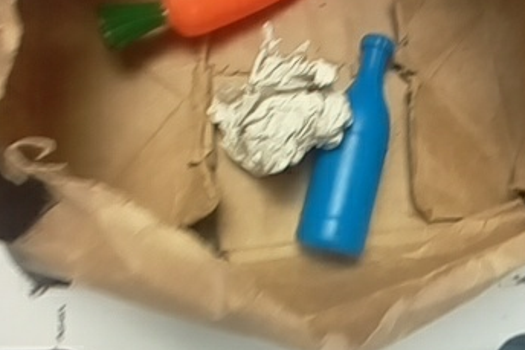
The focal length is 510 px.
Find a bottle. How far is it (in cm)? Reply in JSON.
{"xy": [342, 190], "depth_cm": 23.2}
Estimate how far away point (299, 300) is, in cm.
22.3
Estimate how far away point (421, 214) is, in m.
0.26
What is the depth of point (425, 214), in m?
0.26
